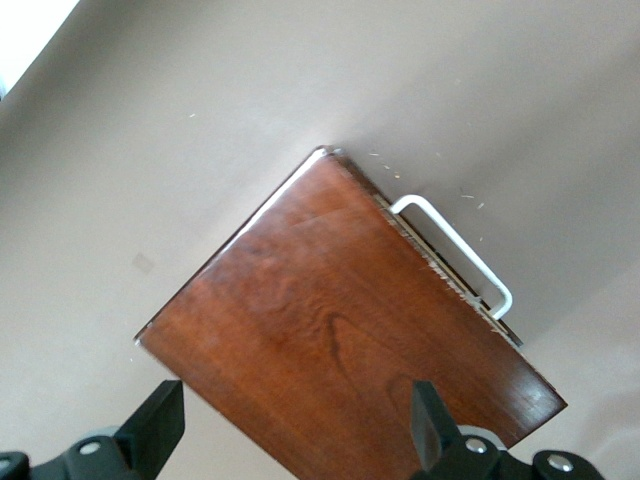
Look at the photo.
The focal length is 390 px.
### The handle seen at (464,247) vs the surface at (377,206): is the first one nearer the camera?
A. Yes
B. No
B. No

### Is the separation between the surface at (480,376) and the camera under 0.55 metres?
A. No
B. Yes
B. Yes

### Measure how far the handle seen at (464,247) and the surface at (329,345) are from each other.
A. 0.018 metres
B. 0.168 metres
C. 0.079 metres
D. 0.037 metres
B. 0.168 metres

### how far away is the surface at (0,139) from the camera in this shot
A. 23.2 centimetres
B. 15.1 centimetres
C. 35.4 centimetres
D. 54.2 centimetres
D. 54.2 centimetres

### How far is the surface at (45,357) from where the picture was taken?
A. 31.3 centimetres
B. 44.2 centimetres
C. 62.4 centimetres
C. 62.4 centimetres

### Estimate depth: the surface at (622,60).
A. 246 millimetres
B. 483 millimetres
B. 483 millimetres

